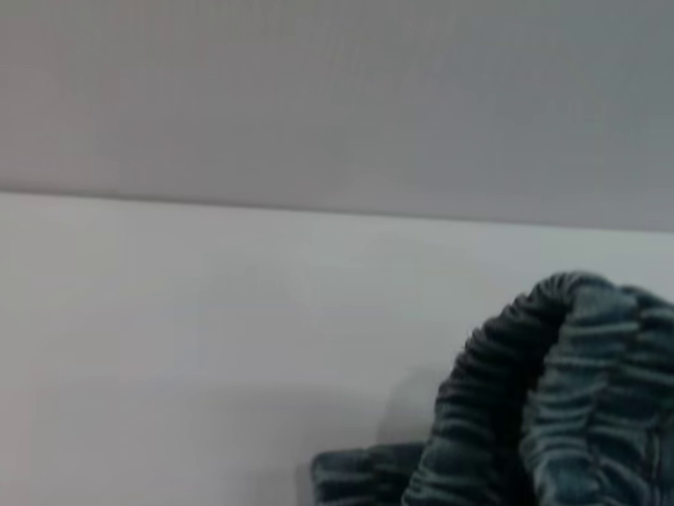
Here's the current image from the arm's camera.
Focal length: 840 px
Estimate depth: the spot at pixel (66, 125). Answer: 30.9 centimeters
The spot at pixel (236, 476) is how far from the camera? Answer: 25.0 centimeters
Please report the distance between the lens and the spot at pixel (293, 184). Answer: 34.1 centimeters
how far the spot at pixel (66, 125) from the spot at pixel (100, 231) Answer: 4.1 centimeters
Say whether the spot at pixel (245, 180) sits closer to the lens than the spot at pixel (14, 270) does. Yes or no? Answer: No
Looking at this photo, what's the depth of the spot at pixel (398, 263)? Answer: 32.7 centimeters
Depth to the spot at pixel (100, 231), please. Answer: 31.0 centimeters
